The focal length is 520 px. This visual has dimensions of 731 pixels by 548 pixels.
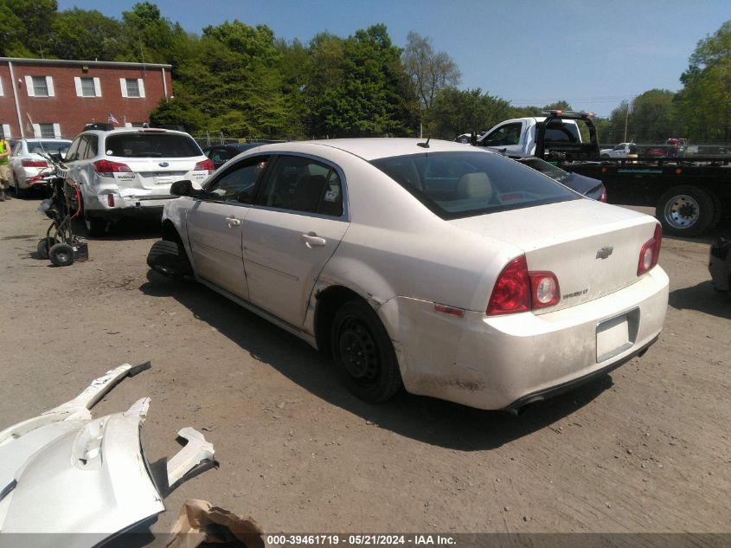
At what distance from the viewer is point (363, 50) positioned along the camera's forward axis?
59625 millimetres

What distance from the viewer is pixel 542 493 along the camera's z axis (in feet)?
8.23

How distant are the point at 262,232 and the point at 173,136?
581 centimetres

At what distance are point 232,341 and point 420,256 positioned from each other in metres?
2.28

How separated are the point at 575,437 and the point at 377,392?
1169 millimetres

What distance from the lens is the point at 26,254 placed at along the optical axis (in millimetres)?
7703

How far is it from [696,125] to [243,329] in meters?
60.4

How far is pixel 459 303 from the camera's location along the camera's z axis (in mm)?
2537

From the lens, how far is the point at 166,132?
8672mm

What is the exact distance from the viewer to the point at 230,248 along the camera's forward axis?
14.3 ft

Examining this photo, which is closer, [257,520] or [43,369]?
[257,520]

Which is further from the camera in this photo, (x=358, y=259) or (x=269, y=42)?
(x=269, y=42)

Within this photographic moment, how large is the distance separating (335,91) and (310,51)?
24.2 metres

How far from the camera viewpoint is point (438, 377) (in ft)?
8.97

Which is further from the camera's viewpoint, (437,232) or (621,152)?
(621,152)

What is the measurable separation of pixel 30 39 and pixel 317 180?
8157 cm

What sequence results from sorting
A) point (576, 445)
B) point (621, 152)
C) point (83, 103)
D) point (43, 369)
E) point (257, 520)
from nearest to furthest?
point (257, 520)
point (576, 445)
point (43, 369)
point (621, 152)
point (83, 103)

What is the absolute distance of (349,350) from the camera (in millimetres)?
3309

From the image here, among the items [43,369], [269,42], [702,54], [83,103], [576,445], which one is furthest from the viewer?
[269,42]

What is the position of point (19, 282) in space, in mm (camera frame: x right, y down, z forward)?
(-4183, 105, 6227)

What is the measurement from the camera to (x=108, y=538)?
1.69 metres

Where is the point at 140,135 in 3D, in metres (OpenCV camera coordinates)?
(-3.68, -2.27, 8.43)

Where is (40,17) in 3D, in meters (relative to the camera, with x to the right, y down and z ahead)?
(-42.39, -33.37, 67.12)
